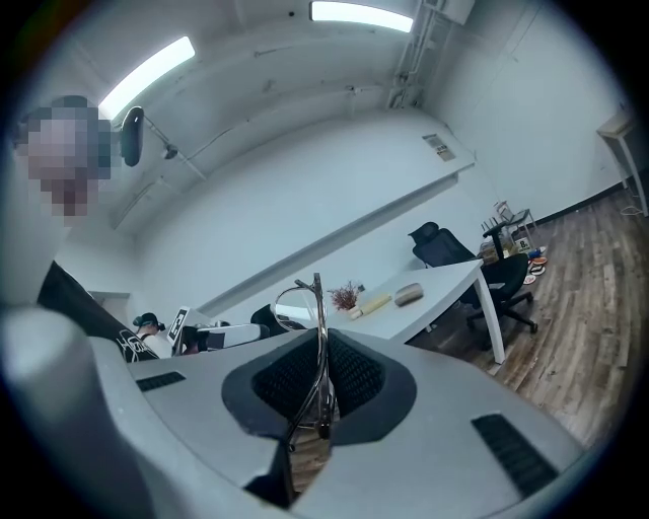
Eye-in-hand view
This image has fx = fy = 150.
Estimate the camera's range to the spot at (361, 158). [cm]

167.6 cm

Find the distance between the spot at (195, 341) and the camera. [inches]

6.5 in

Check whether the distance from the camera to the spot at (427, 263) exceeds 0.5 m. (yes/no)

Yes

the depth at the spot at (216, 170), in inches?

66.1 in

